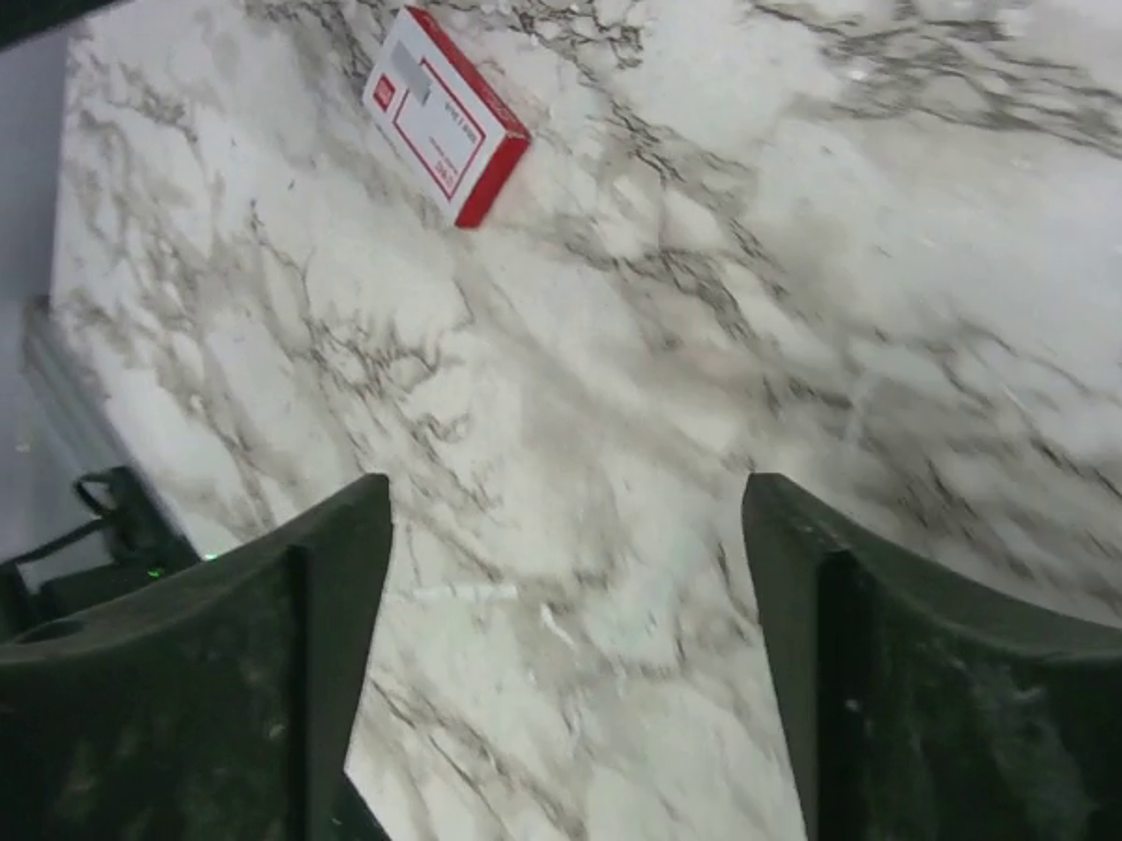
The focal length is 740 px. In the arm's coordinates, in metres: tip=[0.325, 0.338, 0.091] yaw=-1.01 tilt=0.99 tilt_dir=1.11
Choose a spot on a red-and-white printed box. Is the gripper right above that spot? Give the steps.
Red-and-white printed box: at (431, 101)
Going straight down, the gripper lands at: (727, 444)
Gap right in the picture ≈ -0.103 m
Gap up in the picture ≈ 0.108 m
Picture right, in the arm's axes = (cos(yaw), sin(yaw)) = (cos(-1.01), sin(-1.01)) = (0.532, -0.847)
Picture up, in the arm's axes = (-sin(yaw), cos(yaw)) = (0.847, 0.532)
Move = gap right * picture right + gap up * picture up = -0.103 * (0.532, -0.847) + 0.108 * (0.847, 0.532) = (0.037, 0.145) m
Target = tip + move = (0.325, 0.338) + (0.037, 0.145) = (0.362, 0.483) m
Distance to move = sqrt(0.037^2 + 0.145^2) = 0.150 m
Lined up (within 0.02 m)? 0.150 >= 0.02, so no
